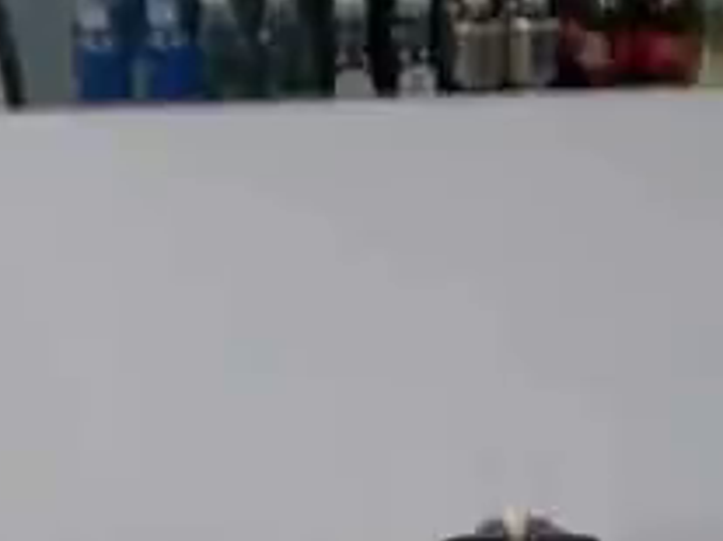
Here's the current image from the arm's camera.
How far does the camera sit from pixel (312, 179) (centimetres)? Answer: Around 51.9cm
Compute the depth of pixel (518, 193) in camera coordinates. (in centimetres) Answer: Around 50.0cm
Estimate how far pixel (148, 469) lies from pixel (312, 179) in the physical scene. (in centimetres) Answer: Around 19.0cm
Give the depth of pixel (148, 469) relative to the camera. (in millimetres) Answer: Around 365mm
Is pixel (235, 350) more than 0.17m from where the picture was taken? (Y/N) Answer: Y
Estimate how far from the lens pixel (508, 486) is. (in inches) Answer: Around 13.7in
